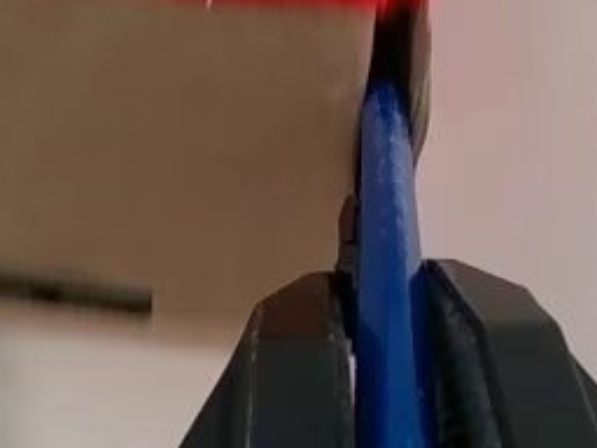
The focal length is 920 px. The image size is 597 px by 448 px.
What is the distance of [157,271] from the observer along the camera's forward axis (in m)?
0.119

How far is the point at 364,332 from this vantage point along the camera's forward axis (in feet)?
0.255

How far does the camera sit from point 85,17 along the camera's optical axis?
0.417 feet

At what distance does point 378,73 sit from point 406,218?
0.132 ft

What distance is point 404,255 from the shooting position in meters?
0.088

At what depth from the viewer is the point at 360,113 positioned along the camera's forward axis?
0.122 meters

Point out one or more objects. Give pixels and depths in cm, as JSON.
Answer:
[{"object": "blue cutter", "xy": [390, 358], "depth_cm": 7.4}]

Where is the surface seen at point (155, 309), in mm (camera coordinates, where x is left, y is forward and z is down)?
(18, 119, 11)

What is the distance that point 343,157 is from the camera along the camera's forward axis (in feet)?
0.394

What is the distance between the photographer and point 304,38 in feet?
0.408

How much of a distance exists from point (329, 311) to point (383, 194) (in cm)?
2.2

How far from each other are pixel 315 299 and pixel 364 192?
0.069ft

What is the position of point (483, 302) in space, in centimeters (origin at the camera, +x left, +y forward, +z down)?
(-1.5, 7.6, 0.6)

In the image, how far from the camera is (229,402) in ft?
0.226

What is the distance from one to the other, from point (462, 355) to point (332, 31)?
0.212 feet
